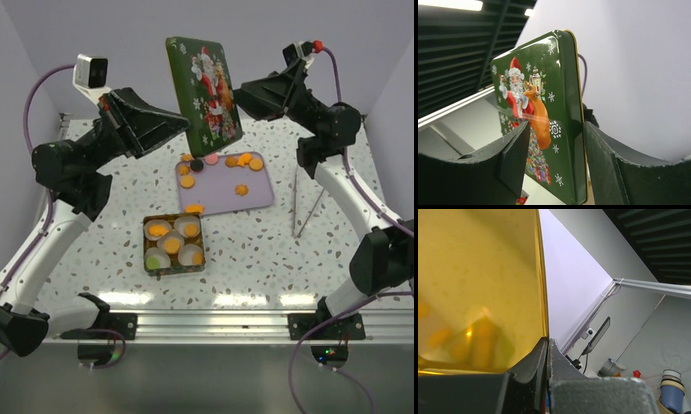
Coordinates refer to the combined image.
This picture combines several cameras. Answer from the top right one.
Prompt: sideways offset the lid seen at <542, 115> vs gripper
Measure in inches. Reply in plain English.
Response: Measured sideways from the fingers, the position of the lid seen at <542, 115> is 0.6 in to the left.

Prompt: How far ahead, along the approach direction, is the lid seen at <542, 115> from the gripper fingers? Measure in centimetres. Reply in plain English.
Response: The forward offset of the lid seen at <542, 115> from the gripper's fingertips along the gripper's pointing direction is 2.3 cm.

